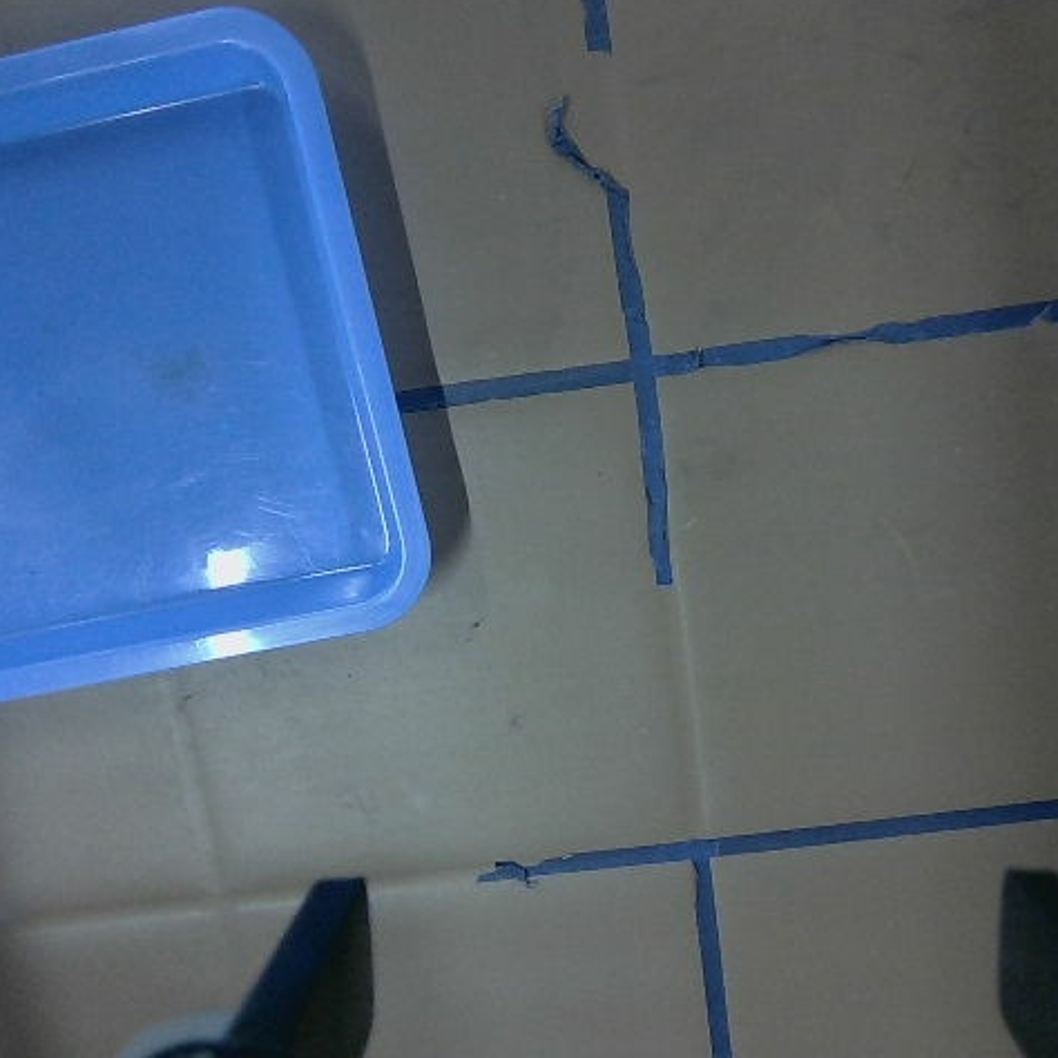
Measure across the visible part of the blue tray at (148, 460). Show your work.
True span: about 26.2 cm
Edges: (44, 49), (162, 665)
Span in the image = sqrt((162 - 44)^2 + (665 - 49)^2) = 627 px
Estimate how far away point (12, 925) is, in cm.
53.5
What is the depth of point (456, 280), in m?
0.46
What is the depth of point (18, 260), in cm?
46.2
